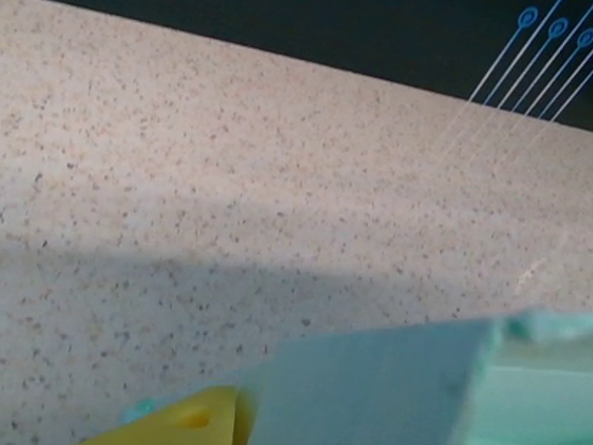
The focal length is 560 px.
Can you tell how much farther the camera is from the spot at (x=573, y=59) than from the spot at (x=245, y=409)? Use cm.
45.6 cm
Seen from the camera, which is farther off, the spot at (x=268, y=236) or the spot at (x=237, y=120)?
The spot at (x=237, y=120)
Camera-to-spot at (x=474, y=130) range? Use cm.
49.0 cm
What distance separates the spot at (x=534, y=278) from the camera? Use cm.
36.3 cm
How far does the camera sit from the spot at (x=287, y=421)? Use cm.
6.8 cm
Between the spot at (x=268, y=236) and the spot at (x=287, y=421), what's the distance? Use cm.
21.8 cm
